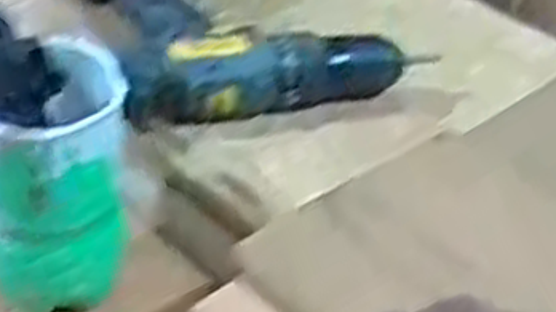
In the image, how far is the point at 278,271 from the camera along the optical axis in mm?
514

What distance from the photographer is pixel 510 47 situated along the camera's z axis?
2.798ft

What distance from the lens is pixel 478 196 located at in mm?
557

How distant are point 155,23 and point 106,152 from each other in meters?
0.204

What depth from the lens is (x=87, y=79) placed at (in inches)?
26.31

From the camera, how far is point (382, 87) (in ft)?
2.549

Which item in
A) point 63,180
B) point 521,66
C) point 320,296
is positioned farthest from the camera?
point 521,66

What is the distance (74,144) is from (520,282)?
0.843 ft

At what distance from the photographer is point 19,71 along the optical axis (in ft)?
2.134

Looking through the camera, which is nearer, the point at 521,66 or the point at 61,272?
the point at 61,272

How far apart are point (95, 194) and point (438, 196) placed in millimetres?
210

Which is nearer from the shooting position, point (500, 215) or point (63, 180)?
point (500, 215)

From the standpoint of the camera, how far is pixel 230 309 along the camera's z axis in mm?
514

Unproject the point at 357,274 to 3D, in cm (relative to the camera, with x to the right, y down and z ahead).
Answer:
(3.5, 5.3, 51.6)

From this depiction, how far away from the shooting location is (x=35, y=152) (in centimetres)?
62.1

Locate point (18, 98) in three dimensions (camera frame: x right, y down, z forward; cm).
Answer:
(-14.9, -3.3, 64.9)

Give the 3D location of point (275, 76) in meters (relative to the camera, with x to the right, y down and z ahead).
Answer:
(-0.002, -0.052, 0.746)

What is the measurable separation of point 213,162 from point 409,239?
23.1 cm

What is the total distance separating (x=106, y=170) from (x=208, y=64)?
0.345 ft

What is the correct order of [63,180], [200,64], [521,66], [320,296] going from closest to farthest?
[320,296] < [63,180] < [200,64] < [521,66]

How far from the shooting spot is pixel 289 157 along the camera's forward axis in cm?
74.9

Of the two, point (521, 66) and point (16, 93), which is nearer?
point (16, 93)

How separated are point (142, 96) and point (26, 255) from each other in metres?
0.129
